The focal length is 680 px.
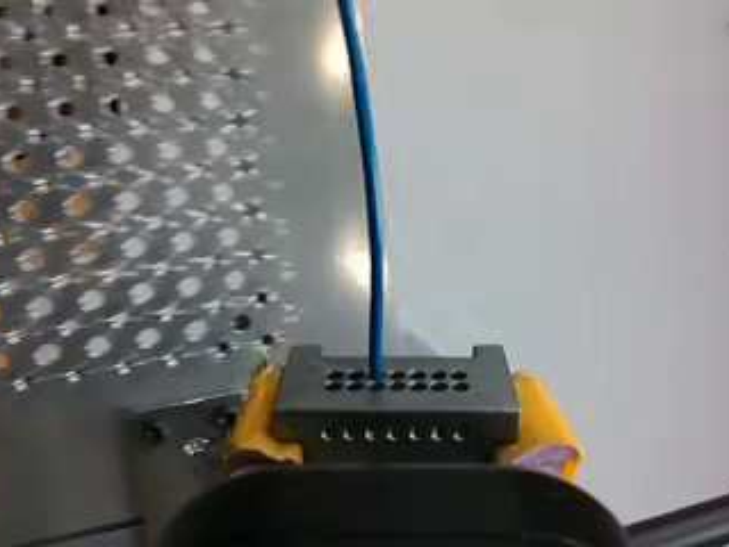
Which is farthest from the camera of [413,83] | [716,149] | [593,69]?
[716,149]

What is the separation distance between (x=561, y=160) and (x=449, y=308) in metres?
0.104

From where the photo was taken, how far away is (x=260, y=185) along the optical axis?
1.036 ft

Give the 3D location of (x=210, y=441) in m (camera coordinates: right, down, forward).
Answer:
(-0.069, 0.075, 0.310)

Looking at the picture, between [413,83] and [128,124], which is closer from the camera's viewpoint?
[128,124]

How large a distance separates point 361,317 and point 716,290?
0.786 feet

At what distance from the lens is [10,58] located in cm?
28.5

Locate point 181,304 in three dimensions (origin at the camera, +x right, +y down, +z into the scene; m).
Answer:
(-0.081, 0.014, 0.307)

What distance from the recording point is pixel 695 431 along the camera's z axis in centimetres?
42.8

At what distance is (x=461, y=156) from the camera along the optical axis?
36.3 cm

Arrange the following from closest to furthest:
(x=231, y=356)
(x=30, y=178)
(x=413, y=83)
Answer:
(x=30, y=178) → (x=231, y=356) → (x=413, y=83)

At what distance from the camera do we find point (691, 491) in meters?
0.430

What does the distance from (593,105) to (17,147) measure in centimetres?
28.8

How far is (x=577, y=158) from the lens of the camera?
0.382 metres

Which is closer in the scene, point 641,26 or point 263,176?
point 263,176

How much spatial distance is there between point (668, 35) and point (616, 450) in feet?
0.814

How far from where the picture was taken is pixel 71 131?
292 millimetres

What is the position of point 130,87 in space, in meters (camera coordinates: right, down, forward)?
(-0.099, -0.079, 0.298)

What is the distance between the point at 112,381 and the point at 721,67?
15.13 inches

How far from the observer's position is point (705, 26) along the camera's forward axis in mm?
409

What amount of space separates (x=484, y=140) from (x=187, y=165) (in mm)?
155

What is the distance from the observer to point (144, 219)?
30.2 centimetres

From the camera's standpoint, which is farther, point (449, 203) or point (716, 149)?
point (716, 149)
